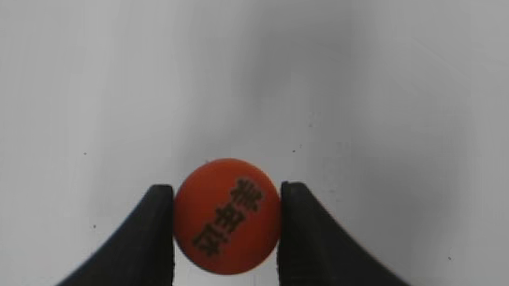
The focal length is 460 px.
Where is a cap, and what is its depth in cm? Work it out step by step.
Location: (226, 216)
Edges: (227, 159), (227, 275)
Size in the image = 275 - 159 = 116 px
True size ≈ 3.0 cm
Depth = focal length × true size / size in the image = 460 × 3.0 / 116 = 11.9 cm
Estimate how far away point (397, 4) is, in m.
0.187
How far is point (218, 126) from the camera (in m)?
0.185
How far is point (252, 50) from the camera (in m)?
0.187
